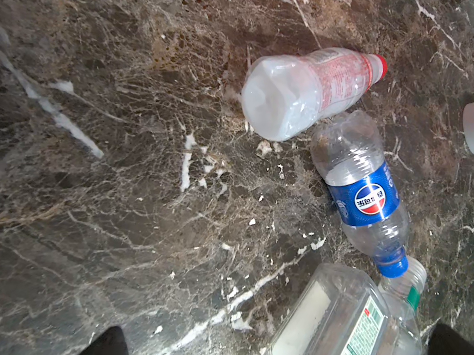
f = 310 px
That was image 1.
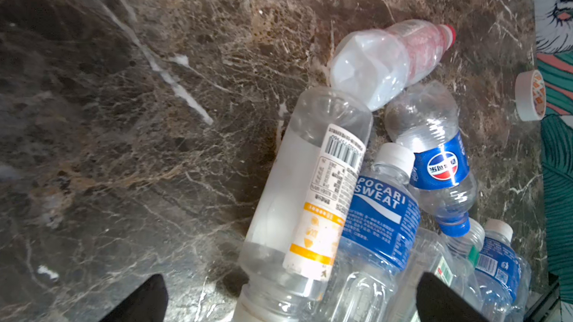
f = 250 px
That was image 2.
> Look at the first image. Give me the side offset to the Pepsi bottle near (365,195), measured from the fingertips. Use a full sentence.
The TCP must translate sideways to align with the Pepsi bottle near (365,195), by 8.0 cm right.
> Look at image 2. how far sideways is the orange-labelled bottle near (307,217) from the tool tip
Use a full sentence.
The left/right displacement of the orange-labelled bottle near (307,217) relative to the tool tip is 1.2 cm right.
